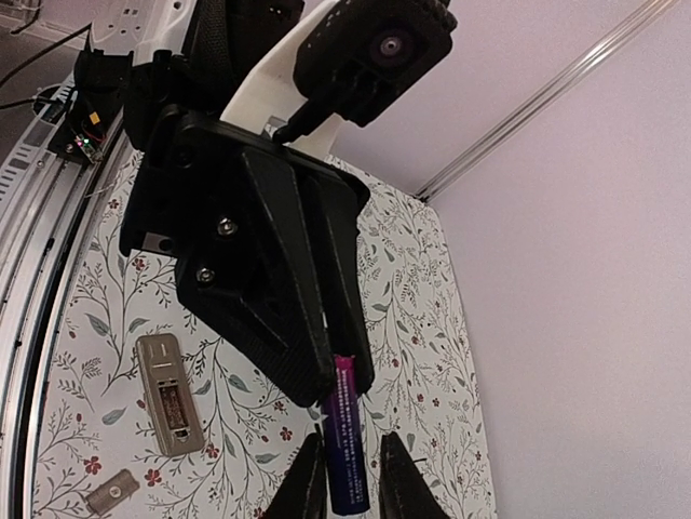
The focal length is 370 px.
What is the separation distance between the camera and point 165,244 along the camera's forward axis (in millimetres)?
139

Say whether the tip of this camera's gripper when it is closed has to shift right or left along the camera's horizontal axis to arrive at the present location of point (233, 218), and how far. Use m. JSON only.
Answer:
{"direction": "left", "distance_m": 0.039}

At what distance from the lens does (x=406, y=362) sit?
0.595 metres

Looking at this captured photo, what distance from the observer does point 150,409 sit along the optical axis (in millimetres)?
315

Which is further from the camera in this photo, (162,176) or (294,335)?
(162,176)

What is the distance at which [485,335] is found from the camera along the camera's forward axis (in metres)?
0.721

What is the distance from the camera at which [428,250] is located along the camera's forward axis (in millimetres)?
818

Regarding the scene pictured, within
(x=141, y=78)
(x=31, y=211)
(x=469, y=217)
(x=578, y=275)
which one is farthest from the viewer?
(x=469, y=217)

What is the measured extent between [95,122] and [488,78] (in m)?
0.745

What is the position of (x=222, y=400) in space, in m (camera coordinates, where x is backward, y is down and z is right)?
(-0.382, 0.163, -0.141)

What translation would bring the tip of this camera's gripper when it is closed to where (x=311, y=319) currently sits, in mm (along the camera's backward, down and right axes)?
(-2, -36, -11)

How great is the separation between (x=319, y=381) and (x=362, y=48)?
0.099 m

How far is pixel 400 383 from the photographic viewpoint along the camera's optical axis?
0.561 meters

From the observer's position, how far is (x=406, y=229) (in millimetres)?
805

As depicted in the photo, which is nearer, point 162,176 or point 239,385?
point 162,176

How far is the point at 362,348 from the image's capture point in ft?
0.332

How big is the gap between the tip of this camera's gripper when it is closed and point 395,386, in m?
0.489

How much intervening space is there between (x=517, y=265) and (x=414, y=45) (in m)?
0.687

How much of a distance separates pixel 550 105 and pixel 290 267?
33.62 inches

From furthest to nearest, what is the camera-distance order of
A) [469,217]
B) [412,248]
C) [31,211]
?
[469,217] → [412,248] → [31,211]

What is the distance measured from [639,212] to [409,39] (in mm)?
640

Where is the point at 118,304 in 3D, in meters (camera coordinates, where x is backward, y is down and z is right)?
(-0.358, 0.053, -0.257)

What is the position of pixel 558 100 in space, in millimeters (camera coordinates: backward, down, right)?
(-695, -358, 483)

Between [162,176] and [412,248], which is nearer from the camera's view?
[162,176]

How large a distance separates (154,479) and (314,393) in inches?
13.00

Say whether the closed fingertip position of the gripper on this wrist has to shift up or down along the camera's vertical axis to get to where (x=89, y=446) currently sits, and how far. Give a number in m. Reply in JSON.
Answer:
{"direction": "down", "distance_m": 0.132}

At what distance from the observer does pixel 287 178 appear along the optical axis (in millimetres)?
119
